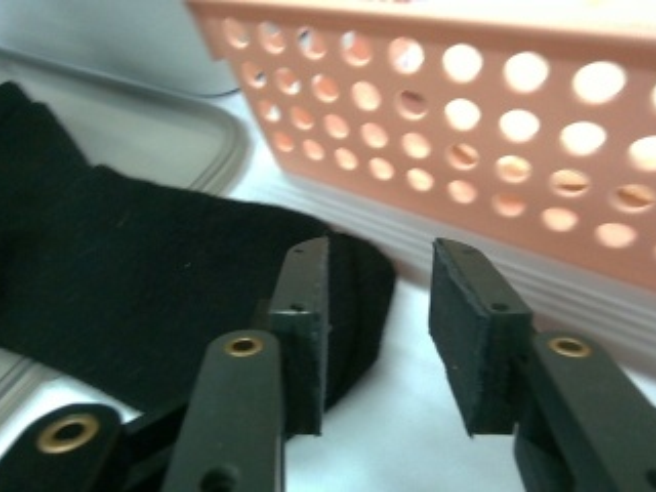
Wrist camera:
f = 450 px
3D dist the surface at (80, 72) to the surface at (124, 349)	226 millimetres.
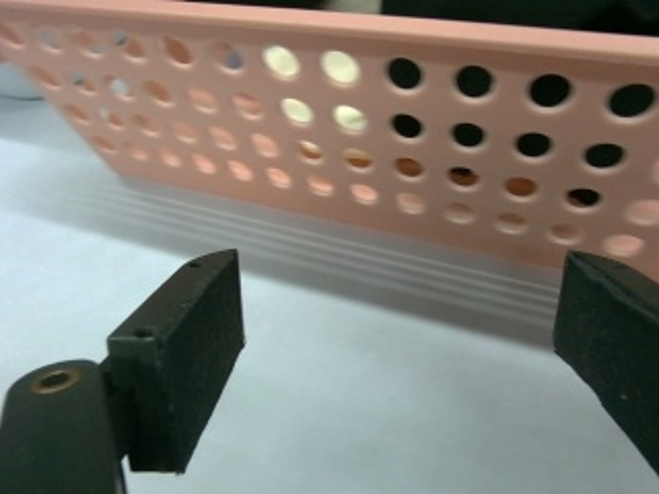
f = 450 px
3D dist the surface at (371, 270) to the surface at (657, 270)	83 millimetres.
